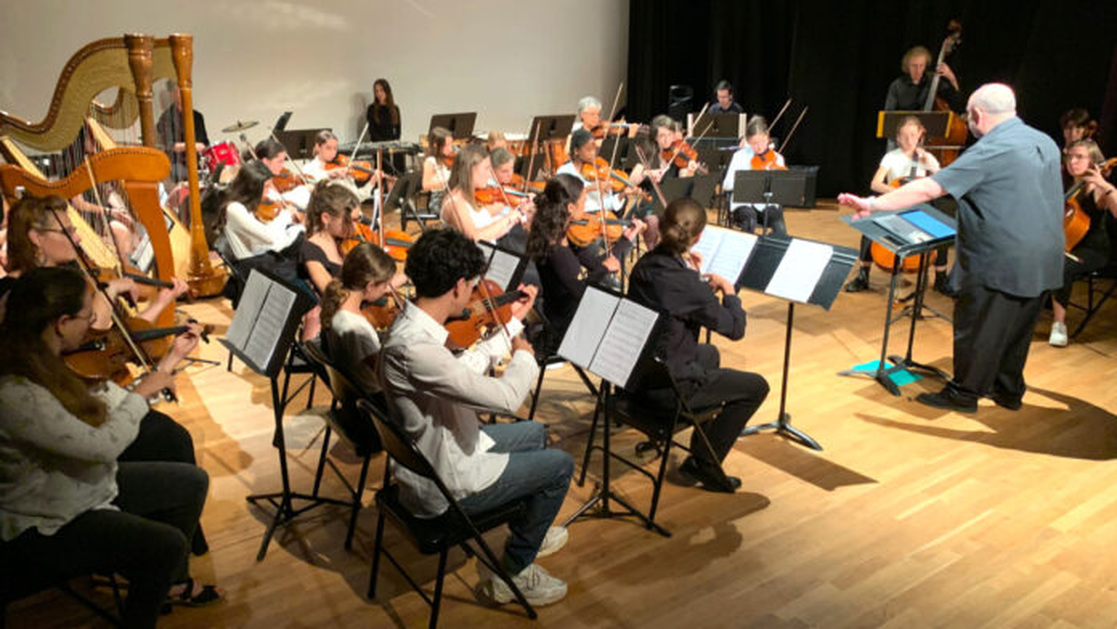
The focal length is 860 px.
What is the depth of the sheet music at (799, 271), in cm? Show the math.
Edge pixels: (815, 242), (785, 299)
Real size: about 28.4 cm
Size in the image = sqrt((815 - 785)^2 + (299 - 242)^2) = 64 px
Depth = focal length * real size / size in the image = 860 * 28.4 / 64 = 381.6 cm
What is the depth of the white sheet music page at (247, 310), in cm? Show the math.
Edge pixels: (262, 273), (234, 349)
Real size: about 28.3 cm
Size in the image = sqrt((262 - 234)^2 + (349 - 273)^2) = 81 px
Depth = focal length * real size / size in the image = 860 * 28.3 / 81 = 300.5 cm
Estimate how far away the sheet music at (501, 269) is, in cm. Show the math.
Edge pixels: (477, 246), (524, 264)
Real size: about 24.1 cm
Size in the image = sqrt((524 - 477)^2 + (264 - 246)^2) = 50 px
Depth = focal length * real size / size in the image = 860 * 24.1 / 50 = 414.5 cm
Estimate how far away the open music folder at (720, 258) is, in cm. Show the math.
Edge pixels: (692, 246), (747, 262)
Real size: about 25.1 cm
Size in the image = sqrt((747 - 692)^2 + (262 - 246)^2) = 57 px
Depth = focal length * real size / size in the image = 860 * 25.1 / 57 = 378.7 cm
